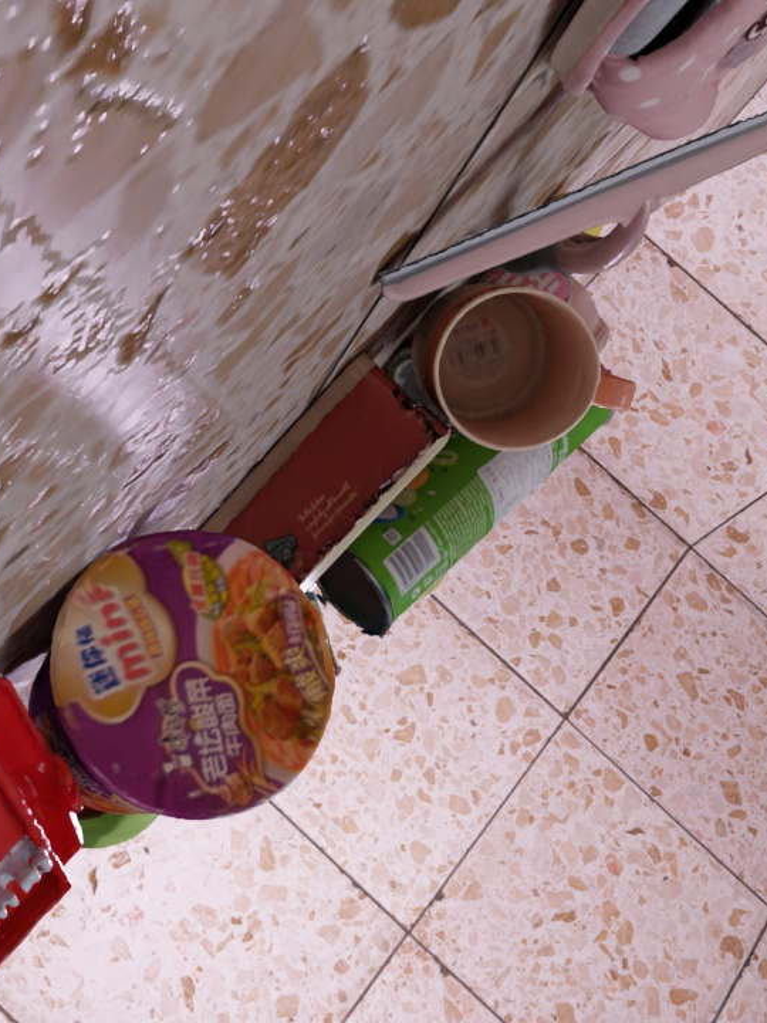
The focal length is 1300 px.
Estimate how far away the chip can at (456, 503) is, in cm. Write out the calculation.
Edge pixels: (346, 618), (606, 372)
True size across the view ≈ 22.2 cm
Size in the image = √((606 − 346)² + (618 − 372)²) = 358 px
Depth = focal length × true size ÷ size in the image = 1300 × 22.2 ÷ 358 = 80.6 cm
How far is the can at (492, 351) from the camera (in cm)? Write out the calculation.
Edge pixels: (411, 361), (595, 361)
True size across the view ≈ 11.6 cm
Size in the image = 595 − 411 = 184 px
Depth = focal length × true size ÷ size in the image = 1300 × 11.6 ÷ 184 = 82.0 cm
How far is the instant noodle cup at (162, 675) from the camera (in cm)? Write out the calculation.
Edge pixels: (32, 687), (334, 687)
True size across the view ≈ 12.1 cm
Size in the image = 334 − 32 = 302 px
Depth = focal length × true size ÷ size in the image = 1300 × 12.1 ÷ 302 = 52.1 cm
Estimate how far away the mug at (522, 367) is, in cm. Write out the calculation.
Edge pixels: (457, 288), (562, 436)
True size across the view ≈ 9.7 cm
Size in the image = √((562 − 457)² + (436 − 288)²) = 181 px
Depth = focal length × true size ÷ size in the image = 1300 × 9.7 ÷ 181 = 69.7 cm
